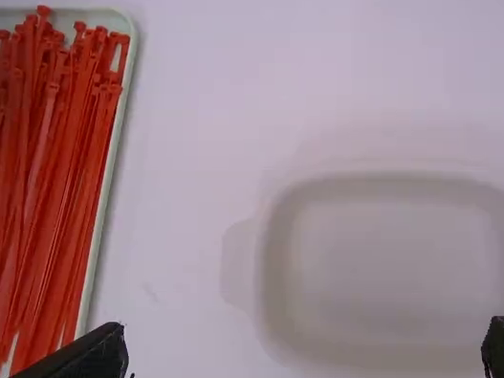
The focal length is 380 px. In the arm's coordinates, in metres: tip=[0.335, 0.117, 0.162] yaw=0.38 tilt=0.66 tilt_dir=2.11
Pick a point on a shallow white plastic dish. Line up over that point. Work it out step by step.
Shallow white plastic dish: pixel (116, 21)
Spot straight below the gripper: (340, 298)
Offset right in the image: about -0.203 m
Offset up in the image: about 0.252 m
Image right, in the arm's axes = (cos(yaw), sin(yaw)) = (cos(0.38), sin(0.38)) = (0.929, 0.371)
Image up, in the arm's axes = (-sin(yaw), cos(yaw)) = (-0.371, 0.929)
Move = offset right * image right + offset up * image up = -0.203 * (0.929, 0.371) + 0.252 * (-0.371, 0.929) = (-0.282, 0.159) m
Goal = tip + move = (0.335, 0.117) + (-0.282, 0.159) = (0.053, 0.276) m
Distance to move = sqrt((-0.282)^2 + 0.159^2) = 0.324 m
Lined up to begin with (within 0.02 m)? 0.324 >= 0.02, so no
